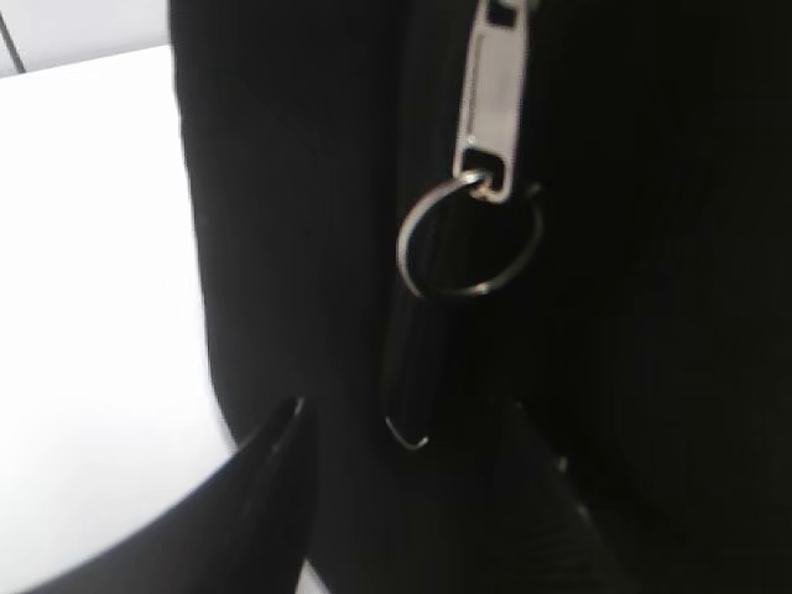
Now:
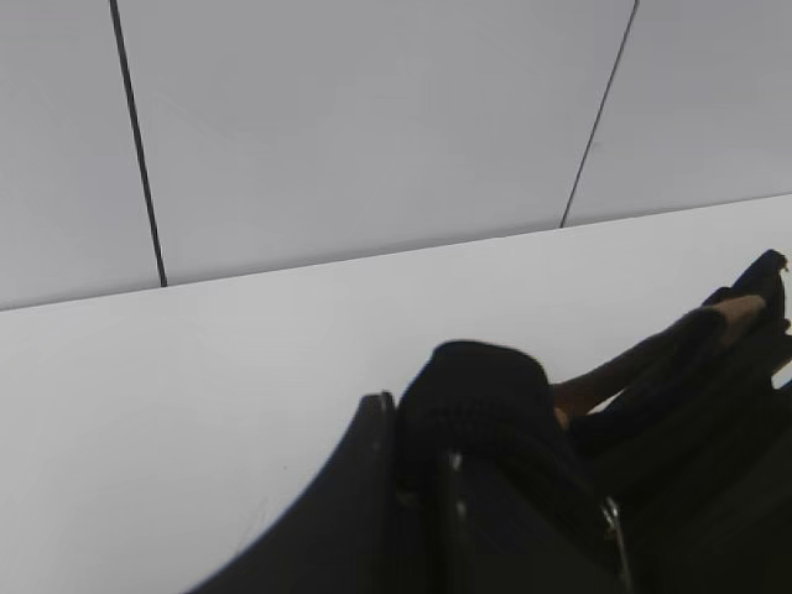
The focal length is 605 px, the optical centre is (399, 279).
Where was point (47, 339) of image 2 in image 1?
out of view
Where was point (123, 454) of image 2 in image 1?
out of view
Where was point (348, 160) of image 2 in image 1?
out of view
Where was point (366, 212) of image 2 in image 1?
out of view
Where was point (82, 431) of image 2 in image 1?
out of view
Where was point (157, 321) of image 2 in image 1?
out of view
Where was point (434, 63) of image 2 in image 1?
out of view
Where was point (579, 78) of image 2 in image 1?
out of view
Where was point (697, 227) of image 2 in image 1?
out of view
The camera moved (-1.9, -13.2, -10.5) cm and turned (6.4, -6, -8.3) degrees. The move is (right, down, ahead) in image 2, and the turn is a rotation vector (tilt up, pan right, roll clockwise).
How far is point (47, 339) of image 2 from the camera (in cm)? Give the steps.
Match in image 1: out of view, so can't triangulate
Estimated depth: about 47.0 cm
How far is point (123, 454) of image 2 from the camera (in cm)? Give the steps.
Match in image 1: out of view, so can't triangulate
Estimated depth: about 39.7 cm
